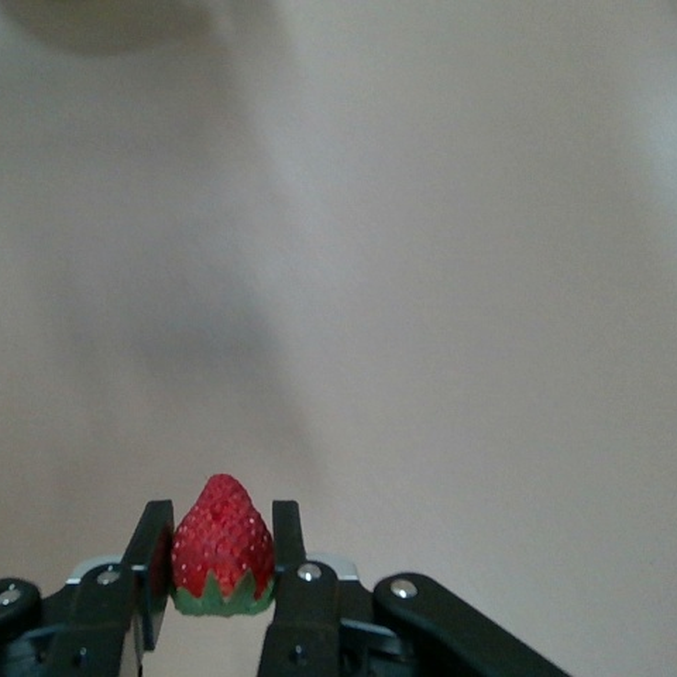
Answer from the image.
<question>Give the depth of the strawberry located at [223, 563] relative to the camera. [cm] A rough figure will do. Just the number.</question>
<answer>13</answer>
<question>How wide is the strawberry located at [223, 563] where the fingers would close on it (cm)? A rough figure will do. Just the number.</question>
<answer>3</answer>
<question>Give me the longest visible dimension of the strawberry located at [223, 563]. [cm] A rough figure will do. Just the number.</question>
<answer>4</answer>
